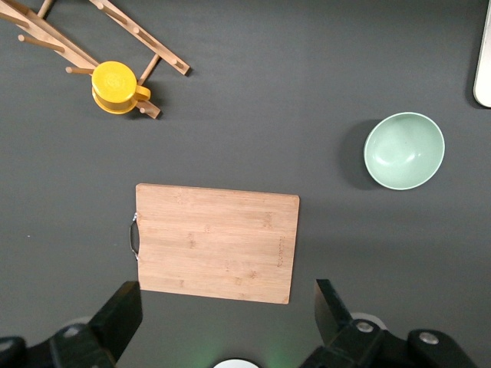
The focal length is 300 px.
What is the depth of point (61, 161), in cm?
61.6
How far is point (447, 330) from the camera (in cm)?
63.1
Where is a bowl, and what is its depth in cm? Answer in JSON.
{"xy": [404, 147], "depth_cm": 55.2}
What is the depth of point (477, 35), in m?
0.51
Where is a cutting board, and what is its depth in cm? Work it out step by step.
Location: (217, 243)
Opposite edges: (139, 237), (294, 250)
Apparent size = √((294 - 139)² + (250 - 237)²) = 156 px
Actual size ≈ 32.4 cm
Distance = focal length · actual size / apparent size = 300 · 32.4 / 156 = 62.3 cm
